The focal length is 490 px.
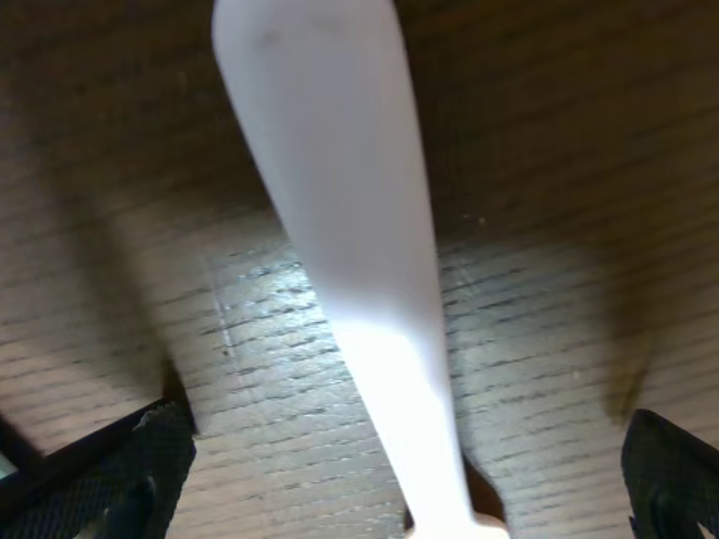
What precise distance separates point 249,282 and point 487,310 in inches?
1.62

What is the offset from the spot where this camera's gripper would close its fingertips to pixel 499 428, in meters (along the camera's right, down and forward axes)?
(0.021, -0.001, 0.004)

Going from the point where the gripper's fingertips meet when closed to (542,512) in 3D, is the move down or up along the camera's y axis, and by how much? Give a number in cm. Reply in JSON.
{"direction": "down", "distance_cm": 2.4}

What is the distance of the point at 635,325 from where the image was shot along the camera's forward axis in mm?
84

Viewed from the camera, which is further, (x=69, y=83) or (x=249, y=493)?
(x=249, y=493)

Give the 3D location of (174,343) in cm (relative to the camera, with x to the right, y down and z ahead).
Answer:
(-3.3, 1.3, 9.0)

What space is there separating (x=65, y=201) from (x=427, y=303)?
0.189ft

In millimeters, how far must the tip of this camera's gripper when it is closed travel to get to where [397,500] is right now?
26

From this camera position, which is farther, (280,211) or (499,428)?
(499,428)

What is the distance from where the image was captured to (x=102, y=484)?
0.242 feet

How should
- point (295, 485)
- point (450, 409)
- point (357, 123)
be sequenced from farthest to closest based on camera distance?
point (295, 485)
point (450, 409)
point (357, 123)

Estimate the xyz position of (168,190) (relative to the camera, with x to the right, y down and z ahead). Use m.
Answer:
(-0.028, -0.012, 0.076)

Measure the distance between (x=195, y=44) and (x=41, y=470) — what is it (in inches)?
2.36

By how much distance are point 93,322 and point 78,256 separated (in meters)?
0.013

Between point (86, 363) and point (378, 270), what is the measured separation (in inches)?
2.33

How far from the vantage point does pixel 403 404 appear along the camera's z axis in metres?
0.084

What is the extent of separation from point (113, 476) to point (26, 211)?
0.042 metres

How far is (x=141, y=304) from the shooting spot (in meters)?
0.086

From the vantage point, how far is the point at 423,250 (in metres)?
0.073

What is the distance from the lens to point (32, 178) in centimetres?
7.5

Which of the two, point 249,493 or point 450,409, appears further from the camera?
point 249,493

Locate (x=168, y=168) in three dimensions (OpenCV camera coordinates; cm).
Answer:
(-2.8, -1.5, 7.4)

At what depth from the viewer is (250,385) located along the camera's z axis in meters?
0.095

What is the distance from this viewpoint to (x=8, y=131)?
0.072m

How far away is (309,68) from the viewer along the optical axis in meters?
0.061

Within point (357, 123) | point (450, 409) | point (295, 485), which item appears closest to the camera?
point (357, 123)

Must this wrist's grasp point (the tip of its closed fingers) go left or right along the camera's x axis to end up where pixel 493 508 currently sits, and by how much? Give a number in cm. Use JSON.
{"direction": "right", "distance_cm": 2.4}
